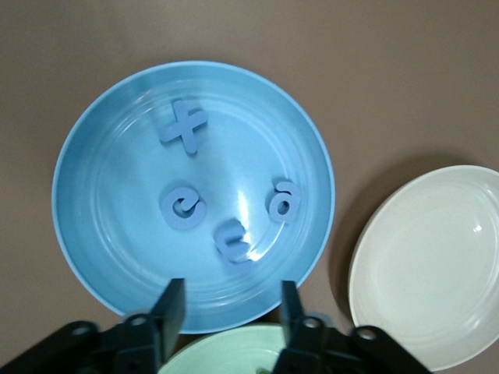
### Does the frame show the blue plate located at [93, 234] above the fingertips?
yes

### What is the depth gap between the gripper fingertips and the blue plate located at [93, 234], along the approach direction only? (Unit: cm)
5.0 cm

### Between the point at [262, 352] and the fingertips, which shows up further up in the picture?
the fingertips

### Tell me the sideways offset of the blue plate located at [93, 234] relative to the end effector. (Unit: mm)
101 mm to the left

